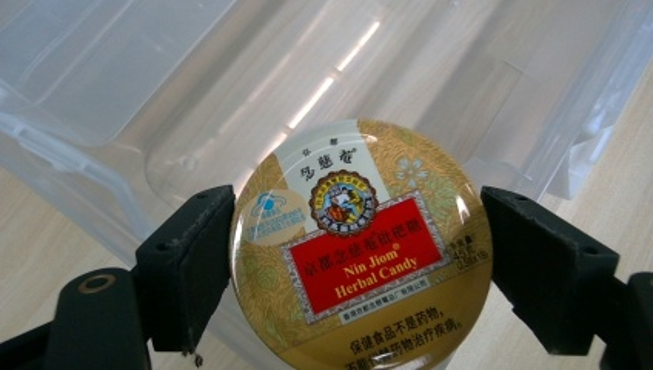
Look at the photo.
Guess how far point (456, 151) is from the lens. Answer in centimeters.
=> 22.0 centimeters.
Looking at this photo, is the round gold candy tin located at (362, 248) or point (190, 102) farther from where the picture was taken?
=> Point (190, 102).
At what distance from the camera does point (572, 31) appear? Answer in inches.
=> 9.5 inches.
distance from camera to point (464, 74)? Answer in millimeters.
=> 232 millimeters.
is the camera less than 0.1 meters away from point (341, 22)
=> No.
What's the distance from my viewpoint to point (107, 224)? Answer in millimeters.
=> 207 millimeters.
